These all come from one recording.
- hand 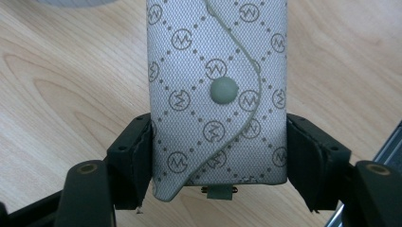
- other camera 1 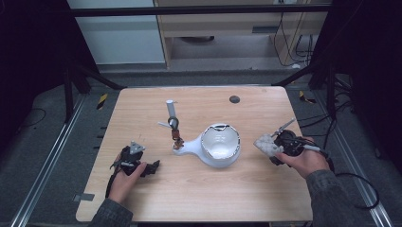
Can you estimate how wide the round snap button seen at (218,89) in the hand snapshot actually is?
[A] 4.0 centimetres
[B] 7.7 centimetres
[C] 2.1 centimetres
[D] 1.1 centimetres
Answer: D
